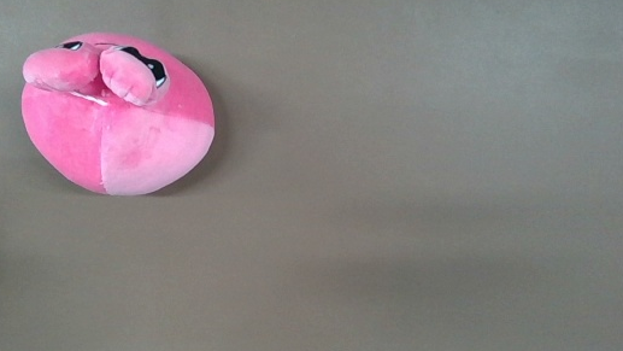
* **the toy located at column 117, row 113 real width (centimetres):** 18
